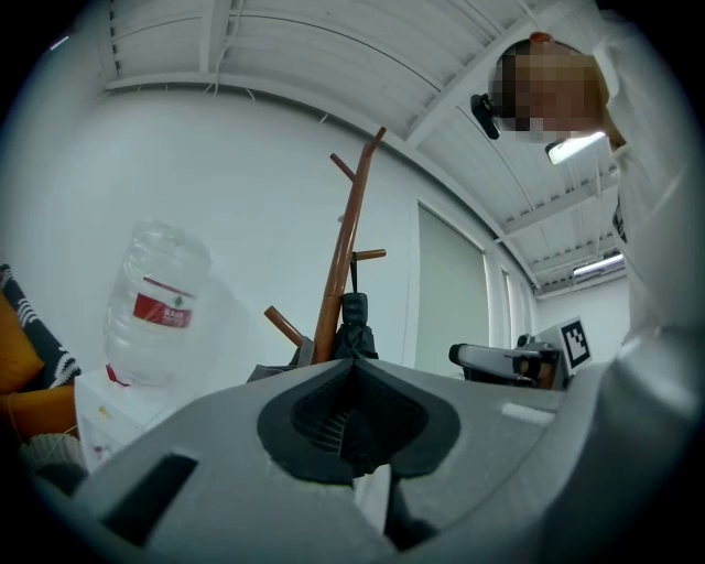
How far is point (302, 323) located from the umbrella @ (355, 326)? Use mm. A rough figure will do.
495 mm
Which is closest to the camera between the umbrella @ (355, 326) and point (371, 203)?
the umbrella @ (355, 326)
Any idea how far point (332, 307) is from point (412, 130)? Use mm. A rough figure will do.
1663 mm
